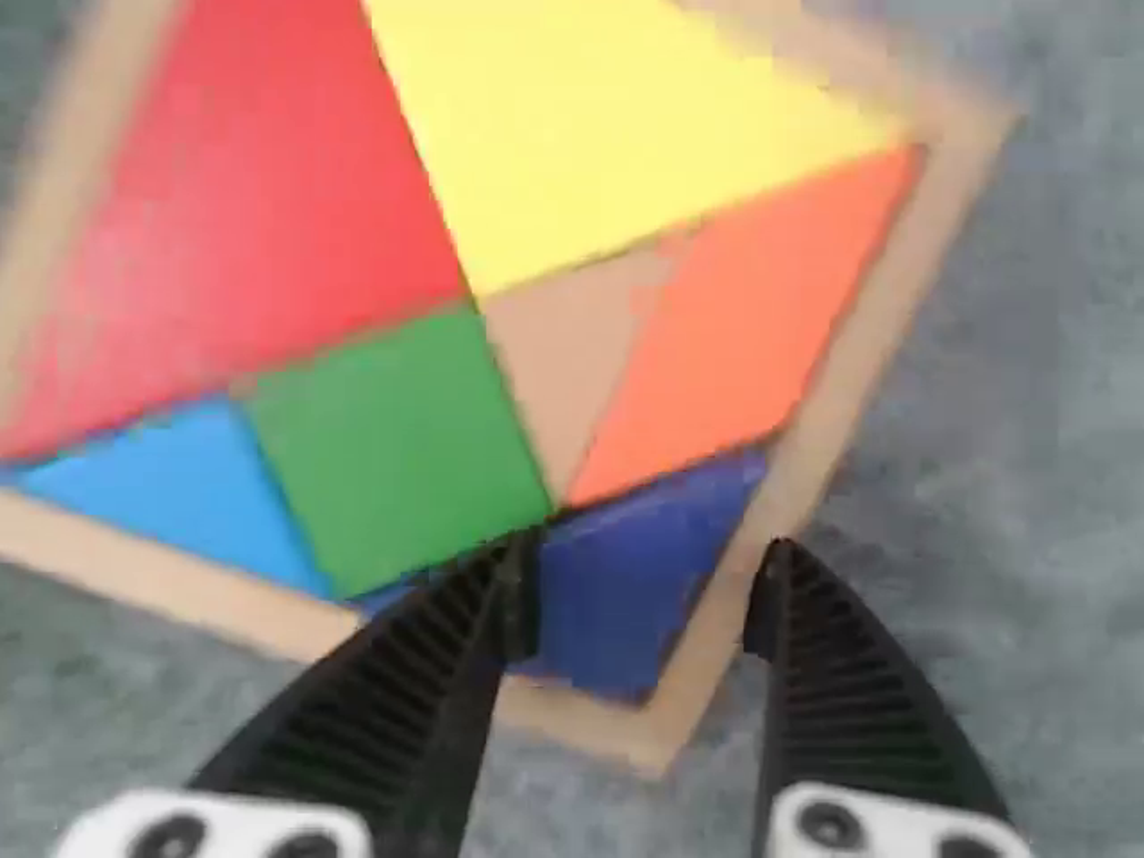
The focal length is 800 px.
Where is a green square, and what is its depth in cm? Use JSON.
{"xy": [395, 445], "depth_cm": 12.1}
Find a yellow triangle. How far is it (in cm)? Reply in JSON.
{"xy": [581, 126], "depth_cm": 11.9}
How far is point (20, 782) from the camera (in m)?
0.129
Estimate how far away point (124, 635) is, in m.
0.125
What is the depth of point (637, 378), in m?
0.126
